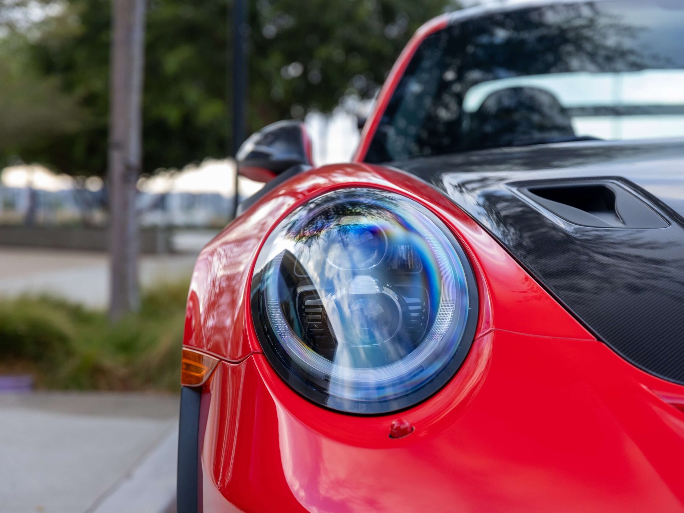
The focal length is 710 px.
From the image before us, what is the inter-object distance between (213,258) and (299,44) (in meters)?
12.1

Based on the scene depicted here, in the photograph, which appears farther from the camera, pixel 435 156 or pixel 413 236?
pixel 435 156

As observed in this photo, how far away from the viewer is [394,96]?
2.43 m

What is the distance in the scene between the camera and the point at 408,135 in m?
2.41

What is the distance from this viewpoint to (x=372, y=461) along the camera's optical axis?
936 millimetres

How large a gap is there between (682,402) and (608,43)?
1733 mm

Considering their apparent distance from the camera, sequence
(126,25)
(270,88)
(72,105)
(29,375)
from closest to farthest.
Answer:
(29,375)
(126,25)
(270,88)
(72,105)

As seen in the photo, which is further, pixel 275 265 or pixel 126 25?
pixel 126 25

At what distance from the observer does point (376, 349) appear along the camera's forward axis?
3.46 ft

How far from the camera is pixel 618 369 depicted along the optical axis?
970mm

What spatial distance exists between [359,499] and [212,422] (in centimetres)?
30

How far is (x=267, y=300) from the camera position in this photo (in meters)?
1.12

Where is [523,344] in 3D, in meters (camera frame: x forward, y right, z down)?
(1.00, 0.26, 0.12)

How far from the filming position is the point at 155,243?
21382mm

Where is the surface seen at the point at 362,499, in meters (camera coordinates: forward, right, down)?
(0.91, 0.03, 0.31)

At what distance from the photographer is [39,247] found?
23225mm

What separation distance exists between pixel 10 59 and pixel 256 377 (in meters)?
22.1

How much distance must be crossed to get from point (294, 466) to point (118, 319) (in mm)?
4999

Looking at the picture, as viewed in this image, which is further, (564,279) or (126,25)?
(126,25)

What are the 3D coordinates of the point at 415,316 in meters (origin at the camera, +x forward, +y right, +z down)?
(1.08, 0.11, 0.09)

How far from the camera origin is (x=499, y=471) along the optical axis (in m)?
0.91

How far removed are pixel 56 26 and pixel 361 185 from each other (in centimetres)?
1718

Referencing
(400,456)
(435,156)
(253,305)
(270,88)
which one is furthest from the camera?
(270,88)
